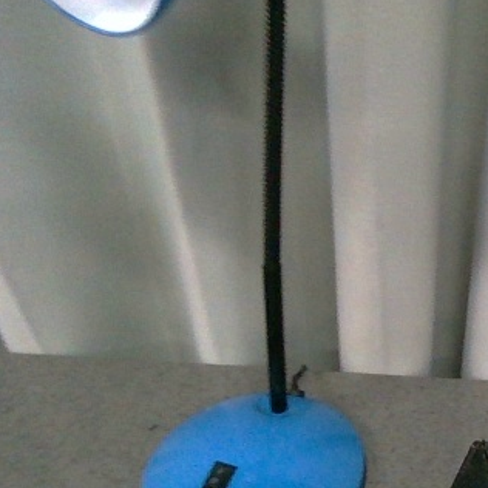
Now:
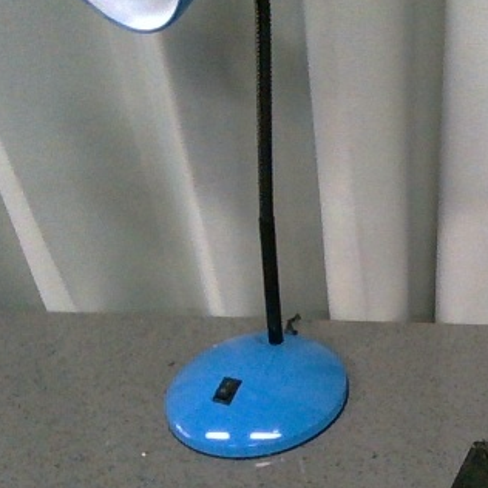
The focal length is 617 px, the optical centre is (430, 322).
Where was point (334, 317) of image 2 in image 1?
[347, 369]
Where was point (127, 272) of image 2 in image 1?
[103, 308]
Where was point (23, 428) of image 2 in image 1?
out of view
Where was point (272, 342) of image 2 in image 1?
[275, 410]
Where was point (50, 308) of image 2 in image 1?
[10, 348]
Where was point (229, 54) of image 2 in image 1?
[229, 59]
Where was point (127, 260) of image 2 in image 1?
[104, 294]
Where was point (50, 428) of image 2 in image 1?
out of view
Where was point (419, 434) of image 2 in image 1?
out of view
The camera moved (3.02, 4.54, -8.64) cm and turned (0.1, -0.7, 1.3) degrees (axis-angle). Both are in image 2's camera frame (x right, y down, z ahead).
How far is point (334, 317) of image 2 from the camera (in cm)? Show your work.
Same point in image 1: (347, 369)
Lens distortion: small
Without the rotation = (347, 369) rotated by (-0.1, 0.7, -1.3) degrees = (356, 372)
Disparity in y = 372 − 317 = 55 px
Pixels from centre = 372 − 322 = 50 px
Depth = (focal length × move down − pixels from centre × move ahead) / disparity = (617 × 4.54 − 50 × (-8.64)) / 55 = (2801.18 − (-432)) / 55 = 3233.18 / 55 = 58.8 cm
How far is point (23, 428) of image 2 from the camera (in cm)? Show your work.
Same point in image 1: out of view, so can't triangulate
Depth by eye ≈ 45.7 cm
